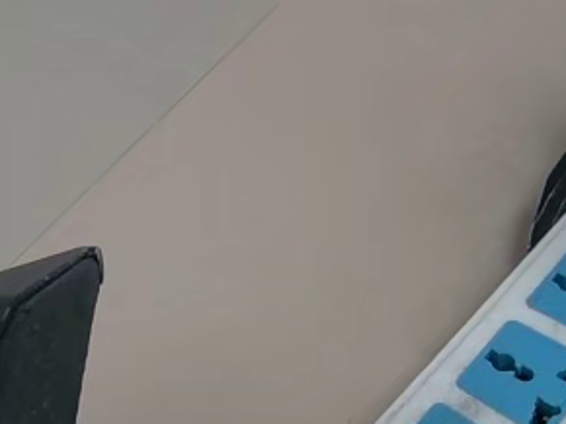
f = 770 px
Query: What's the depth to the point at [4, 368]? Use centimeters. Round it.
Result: About 7 cm.
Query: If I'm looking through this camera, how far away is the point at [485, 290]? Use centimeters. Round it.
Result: About 31 cm.
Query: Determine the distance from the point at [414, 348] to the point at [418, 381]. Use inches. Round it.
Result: About 2 in.
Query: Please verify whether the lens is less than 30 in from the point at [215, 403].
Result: Yes.
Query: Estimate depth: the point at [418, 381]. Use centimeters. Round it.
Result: About 25 cm.
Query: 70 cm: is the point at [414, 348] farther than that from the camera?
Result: No.
